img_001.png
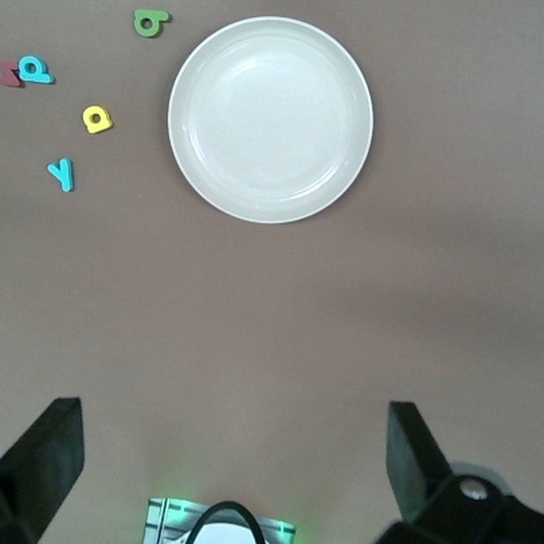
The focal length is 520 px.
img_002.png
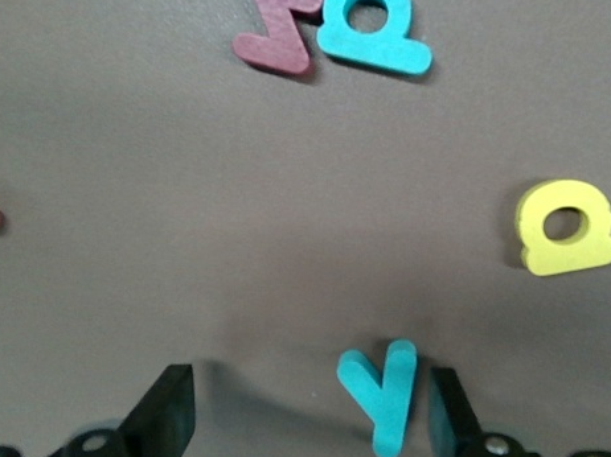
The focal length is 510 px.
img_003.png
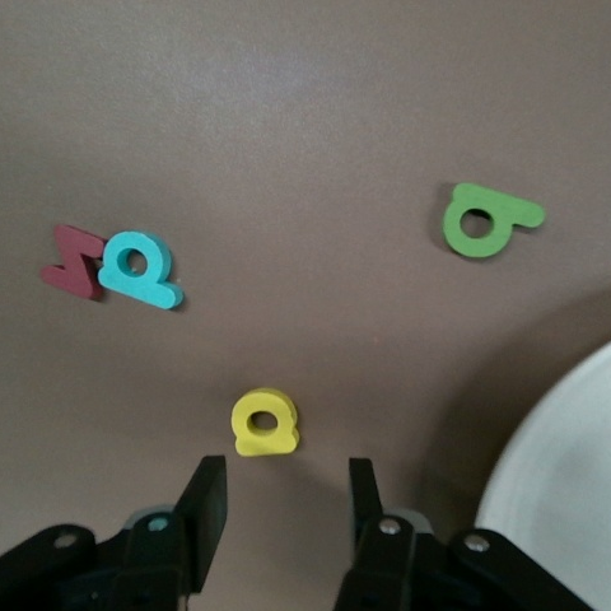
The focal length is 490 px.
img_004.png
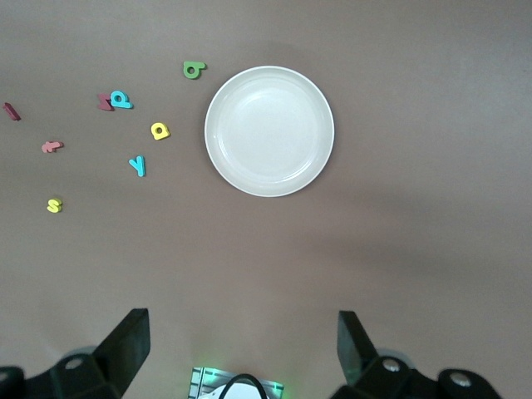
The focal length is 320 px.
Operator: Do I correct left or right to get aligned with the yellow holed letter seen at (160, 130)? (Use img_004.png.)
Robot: Left
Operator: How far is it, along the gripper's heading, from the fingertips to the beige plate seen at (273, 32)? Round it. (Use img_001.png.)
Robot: 35 cm
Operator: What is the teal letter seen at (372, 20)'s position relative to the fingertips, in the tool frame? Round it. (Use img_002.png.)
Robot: 2 cm to the right, then 11 cm up, then 1 cm back
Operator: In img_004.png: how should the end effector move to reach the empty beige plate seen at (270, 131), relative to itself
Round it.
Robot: 2 cm to the right, then 13 cm up, then 36 cm forward
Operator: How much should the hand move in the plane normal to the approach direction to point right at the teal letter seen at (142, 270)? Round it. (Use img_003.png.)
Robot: 6 cm to the left, then 7 cm up
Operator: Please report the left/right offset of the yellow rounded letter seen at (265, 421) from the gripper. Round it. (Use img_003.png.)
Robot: 1 cm to the left
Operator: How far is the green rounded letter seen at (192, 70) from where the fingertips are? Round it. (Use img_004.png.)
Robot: 43 cm
